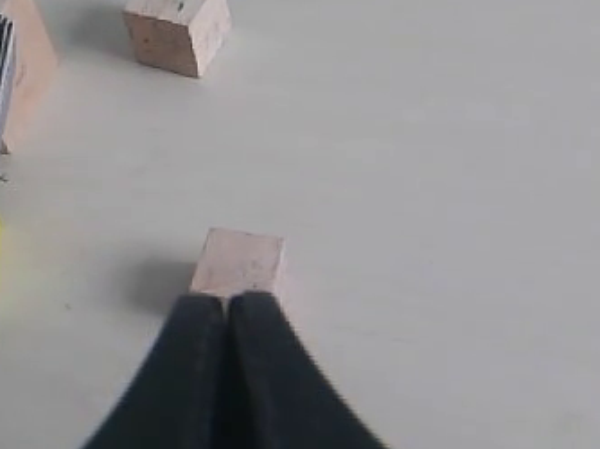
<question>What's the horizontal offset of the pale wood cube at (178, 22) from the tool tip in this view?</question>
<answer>1.9 cm left</answer>
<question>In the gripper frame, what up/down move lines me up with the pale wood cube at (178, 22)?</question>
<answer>6.2 cm down</answer>
